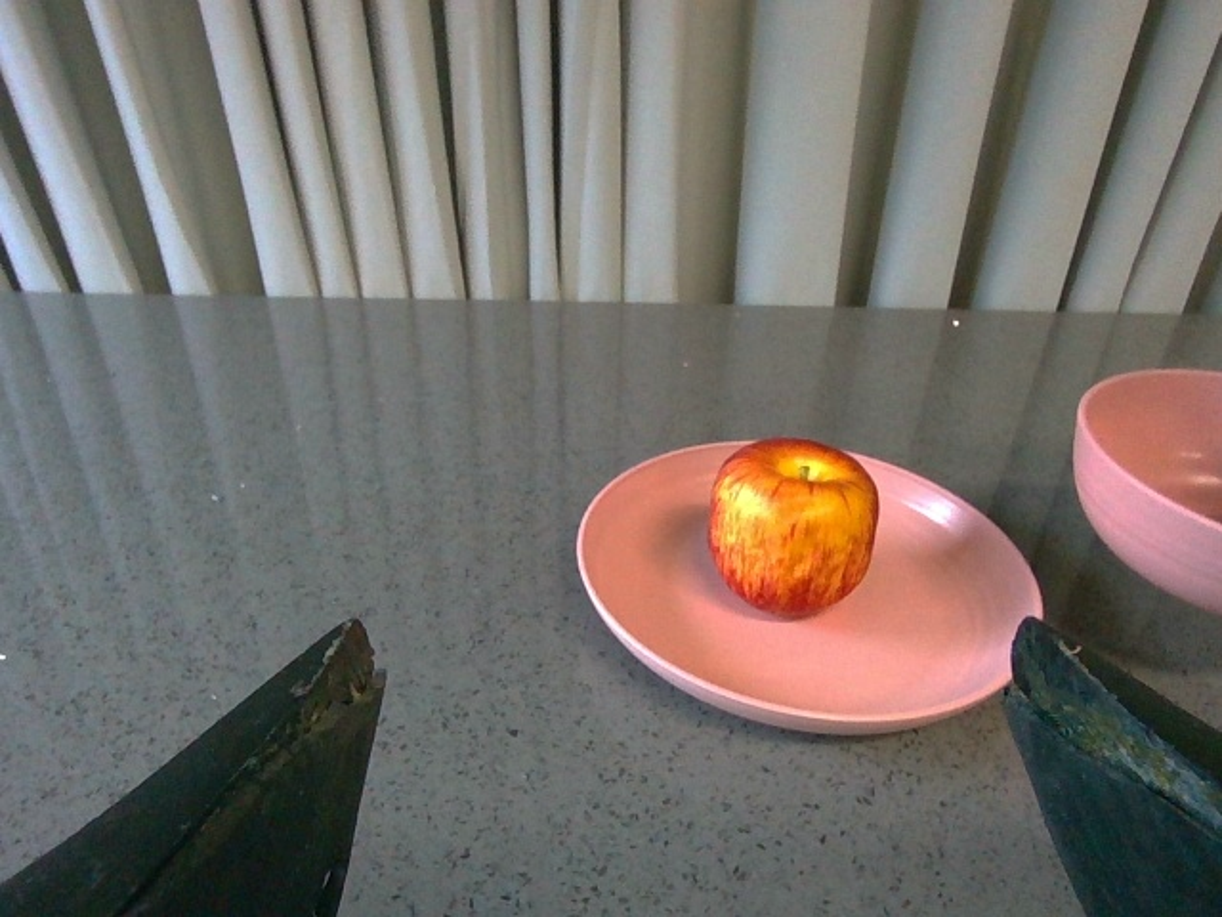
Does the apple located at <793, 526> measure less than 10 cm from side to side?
yes

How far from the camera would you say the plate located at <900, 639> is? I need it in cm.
~31.7 cm

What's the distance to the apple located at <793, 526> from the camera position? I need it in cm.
~29.2 cm

